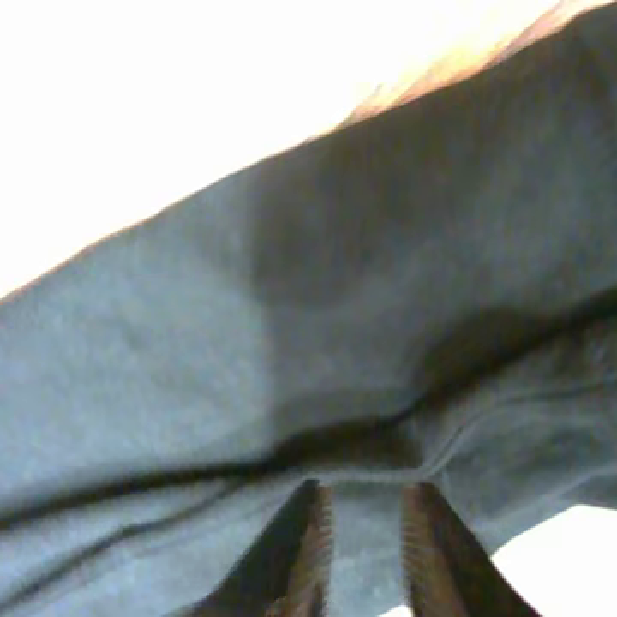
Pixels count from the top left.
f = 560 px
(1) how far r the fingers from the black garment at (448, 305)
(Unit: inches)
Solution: 2.6 in
